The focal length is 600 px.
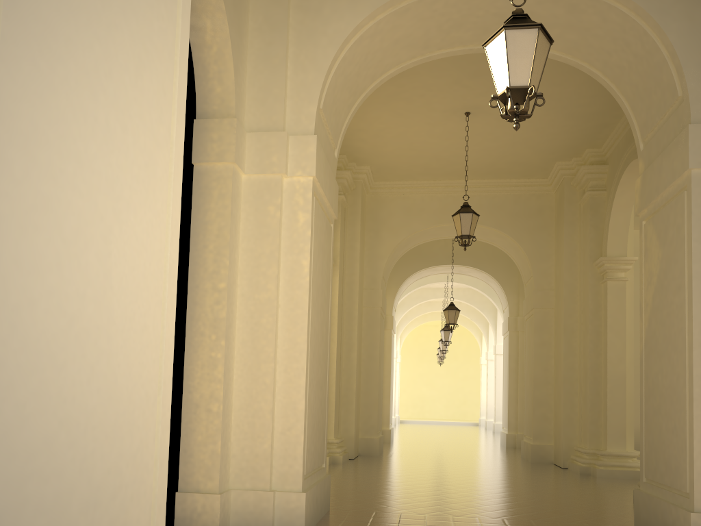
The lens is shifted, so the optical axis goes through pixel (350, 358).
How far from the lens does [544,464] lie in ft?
44.1

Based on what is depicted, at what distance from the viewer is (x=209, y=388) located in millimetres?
5645

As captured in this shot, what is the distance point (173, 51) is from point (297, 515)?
422 centimetres

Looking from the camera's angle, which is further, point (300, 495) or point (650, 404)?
point (650, 404)

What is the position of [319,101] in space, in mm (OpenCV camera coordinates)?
(-320, -2649, 6166)

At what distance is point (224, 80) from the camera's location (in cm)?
577

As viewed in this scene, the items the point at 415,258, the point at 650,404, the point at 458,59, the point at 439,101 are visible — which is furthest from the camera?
the point at 415,258

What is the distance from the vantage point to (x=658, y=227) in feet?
21.0

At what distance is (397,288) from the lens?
19001 mm

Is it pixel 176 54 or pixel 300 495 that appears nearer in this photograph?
pixel 176 54

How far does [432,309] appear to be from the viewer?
31697 millimetres

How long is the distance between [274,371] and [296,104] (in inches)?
108

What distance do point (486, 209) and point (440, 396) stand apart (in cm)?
2701

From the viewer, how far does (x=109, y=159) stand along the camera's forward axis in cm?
227

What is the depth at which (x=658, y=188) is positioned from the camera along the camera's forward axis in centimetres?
632

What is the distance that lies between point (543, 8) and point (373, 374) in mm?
9097

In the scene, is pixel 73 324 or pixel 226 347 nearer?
pixel 73 324

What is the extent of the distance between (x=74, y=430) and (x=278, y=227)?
4208mm

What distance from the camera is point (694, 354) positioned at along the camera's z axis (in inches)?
216

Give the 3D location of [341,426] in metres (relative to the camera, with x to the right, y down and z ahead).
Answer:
(-0.19, 1.51, 13.40)

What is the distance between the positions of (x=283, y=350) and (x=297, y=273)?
0.78 m

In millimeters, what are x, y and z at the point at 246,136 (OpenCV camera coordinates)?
(-1047, -2241, 6053)

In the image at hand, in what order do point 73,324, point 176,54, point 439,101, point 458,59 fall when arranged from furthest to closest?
1. point 439,101
2. point 458,59
3. point 176,54
4. point 73,324
